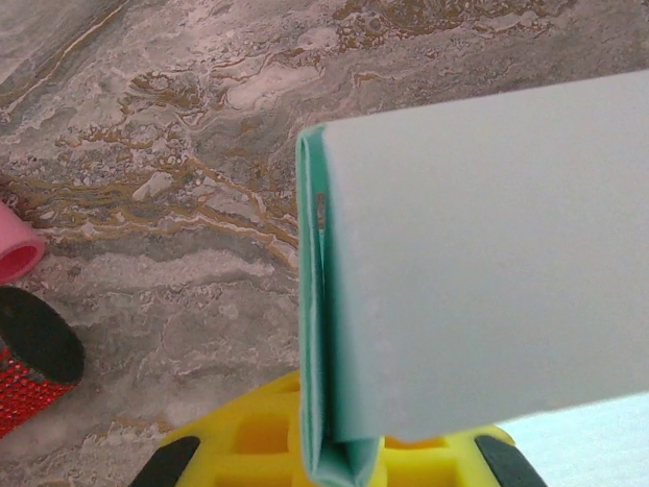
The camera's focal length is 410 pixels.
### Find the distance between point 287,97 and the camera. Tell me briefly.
Looks like 17.0 centimeters.

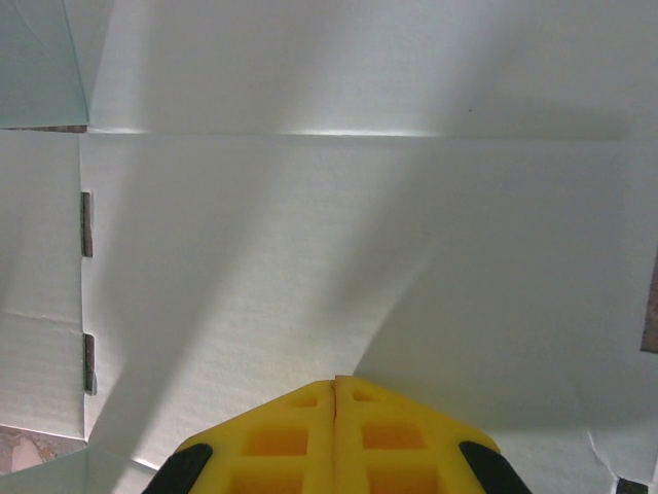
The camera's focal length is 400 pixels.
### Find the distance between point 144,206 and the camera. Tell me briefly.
Looks like 11.3 centimeters.

